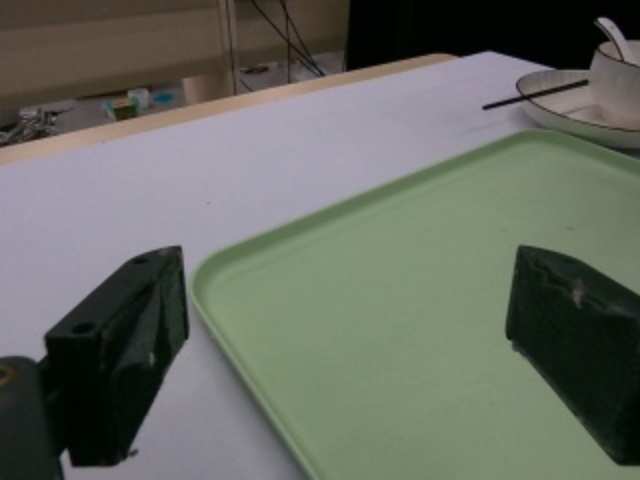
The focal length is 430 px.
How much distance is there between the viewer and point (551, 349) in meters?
0.085

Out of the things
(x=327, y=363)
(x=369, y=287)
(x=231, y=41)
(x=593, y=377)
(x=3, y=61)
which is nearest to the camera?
(x=593, y=377)

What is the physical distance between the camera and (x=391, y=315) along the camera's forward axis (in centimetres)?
24.2

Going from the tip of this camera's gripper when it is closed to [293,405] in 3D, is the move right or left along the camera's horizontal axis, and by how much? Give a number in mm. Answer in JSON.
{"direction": "left", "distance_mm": 21}

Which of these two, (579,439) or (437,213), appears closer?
(579,439)

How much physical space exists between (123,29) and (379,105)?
1.164 metres

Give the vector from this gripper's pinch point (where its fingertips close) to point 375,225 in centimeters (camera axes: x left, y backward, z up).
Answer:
(-3.0, -19.6, 1.7)

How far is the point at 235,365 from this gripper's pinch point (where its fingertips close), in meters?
0.114

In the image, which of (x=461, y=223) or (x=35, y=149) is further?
(x=35, y=149)

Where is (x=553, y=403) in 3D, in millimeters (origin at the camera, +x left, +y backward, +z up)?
(-107, -200, -75)

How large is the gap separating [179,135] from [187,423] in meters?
0.311

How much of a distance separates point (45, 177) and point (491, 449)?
1.221 feet

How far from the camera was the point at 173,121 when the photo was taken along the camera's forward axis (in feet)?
1.641

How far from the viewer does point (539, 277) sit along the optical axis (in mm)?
88

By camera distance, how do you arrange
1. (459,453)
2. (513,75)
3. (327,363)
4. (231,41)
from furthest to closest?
(231,41), (513,75), (327,363), (459,453)

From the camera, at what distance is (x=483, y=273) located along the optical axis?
0.271 metres

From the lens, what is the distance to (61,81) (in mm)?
1288

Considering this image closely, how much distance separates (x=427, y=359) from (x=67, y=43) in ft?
4.742

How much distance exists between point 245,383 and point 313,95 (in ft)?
1.325

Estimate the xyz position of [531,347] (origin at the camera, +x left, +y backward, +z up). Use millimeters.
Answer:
(-44, -91, -22)

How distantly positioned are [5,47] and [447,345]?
1.449 metres

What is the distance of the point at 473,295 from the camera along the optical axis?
256mm

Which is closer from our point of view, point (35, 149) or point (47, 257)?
point (47, 257)

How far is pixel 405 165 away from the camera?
1.265ft

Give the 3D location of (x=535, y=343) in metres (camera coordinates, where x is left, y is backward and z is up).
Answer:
(-0.045, -0.090, -0.021)

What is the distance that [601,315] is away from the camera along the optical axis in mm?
73

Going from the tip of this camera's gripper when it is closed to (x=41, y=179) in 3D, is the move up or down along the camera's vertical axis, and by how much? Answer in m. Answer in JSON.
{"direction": "up", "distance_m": 0.057}
